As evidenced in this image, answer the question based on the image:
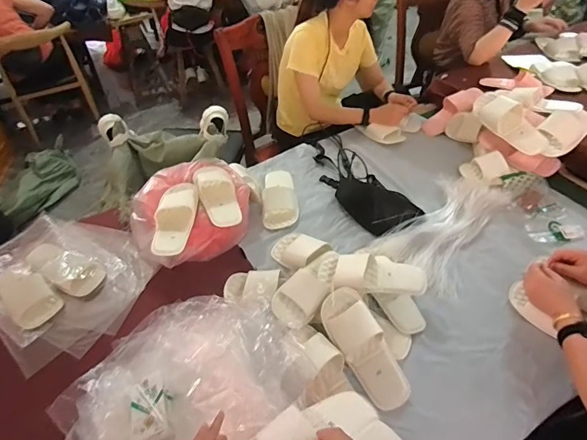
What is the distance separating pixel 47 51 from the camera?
198.9cm

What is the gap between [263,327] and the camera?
782 mm

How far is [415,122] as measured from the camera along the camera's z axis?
135.2 cm

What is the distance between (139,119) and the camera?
244.0 centimetres

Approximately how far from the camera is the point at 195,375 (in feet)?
2.32

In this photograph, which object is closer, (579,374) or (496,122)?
(579,374)

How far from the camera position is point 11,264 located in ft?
3.19

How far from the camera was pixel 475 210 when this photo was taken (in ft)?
3.51

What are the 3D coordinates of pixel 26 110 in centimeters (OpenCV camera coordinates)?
(-165.7, -68.1, 231.2)

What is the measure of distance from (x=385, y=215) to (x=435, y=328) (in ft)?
1.00

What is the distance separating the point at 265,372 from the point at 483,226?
0.67m

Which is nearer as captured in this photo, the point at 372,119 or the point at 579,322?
the point at 579,322

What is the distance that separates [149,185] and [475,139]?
3.249 ft

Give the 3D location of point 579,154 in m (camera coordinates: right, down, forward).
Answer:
(0.826, -0.192, 1.152)

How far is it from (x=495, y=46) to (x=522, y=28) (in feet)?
1.05

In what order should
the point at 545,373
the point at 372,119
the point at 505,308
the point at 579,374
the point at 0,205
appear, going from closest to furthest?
the point at 579,374, the point at 545,373, the point at 505,308, the point at 372,119, the point at 0,205

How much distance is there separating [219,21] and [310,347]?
217.5cm

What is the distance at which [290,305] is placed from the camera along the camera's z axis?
0.86 metres

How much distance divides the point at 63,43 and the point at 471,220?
7.159 feet

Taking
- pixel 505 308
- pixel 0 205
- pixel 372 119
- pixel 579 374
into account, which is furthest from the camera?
pixel 0 205

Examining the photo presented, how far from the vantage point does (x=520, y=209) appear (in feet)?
3.47

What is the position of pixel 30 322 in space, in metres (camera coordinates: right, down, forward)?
(-0.578, 0.223, 0.841)

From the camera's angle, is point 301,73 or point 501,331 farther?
point 301,73
